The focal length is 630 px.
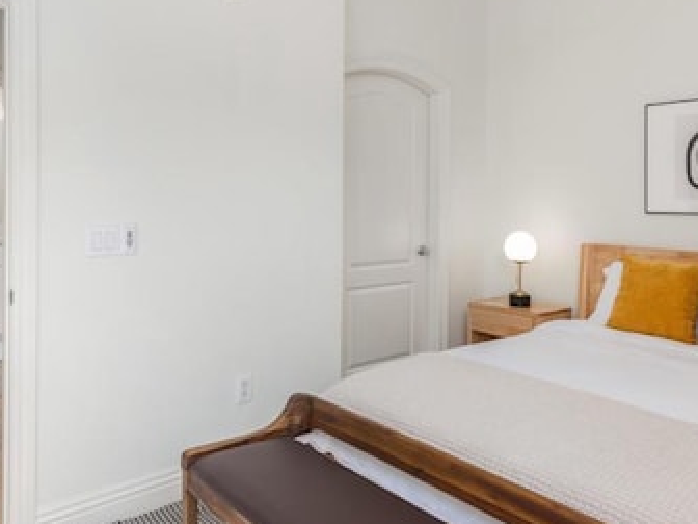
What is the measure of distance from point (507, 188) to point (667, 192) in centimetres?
107

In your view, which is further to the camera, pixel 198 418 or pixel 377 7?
pixel 377 7

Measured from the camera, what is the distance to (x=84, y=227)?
2.46 m

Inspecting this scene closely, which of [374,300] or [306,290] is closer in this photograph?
[306,290]

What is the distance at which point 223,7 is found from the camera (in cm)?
274

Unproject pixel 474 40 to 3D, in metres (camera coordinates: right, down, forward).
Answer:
(0.87, -1.54, 4.23)

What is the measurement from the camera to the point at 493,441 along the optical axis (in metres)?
1.88

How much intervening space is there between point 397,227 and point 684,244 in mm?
1645

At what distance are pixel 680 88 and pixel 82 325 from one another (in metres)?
3.27

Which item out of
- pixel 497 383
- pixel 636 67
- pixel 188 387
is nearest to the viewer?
pixel 497 383

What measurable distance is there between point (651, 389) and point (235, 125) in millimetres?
2010

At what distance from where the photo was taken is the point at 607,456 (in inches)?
68.1

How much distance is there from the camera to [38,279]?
2.37 m

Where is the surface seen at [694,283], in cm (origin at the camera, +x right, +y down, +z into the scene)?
(165, 10, 302)

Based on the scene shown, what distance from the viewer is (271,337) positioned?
3.10 m

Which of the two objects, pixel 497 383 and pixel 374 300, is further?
pixel 374 300

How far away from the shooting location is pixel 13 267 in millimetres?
2331

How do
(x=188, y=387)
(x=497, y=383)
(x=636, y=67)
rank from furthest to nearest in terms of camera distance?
(x=636, y=67), (x=188, y=387), (x=497, y=383)

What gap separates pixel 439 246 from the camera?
164 inches

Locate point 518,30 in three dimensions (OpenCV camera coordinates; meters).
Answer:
(1.15, -1.58, 4.14)

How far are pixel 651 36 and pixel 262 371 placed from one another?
2.85 meters

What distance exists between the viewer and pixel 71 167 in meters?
2.40

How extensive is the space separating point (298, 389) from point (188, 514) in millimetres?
1143
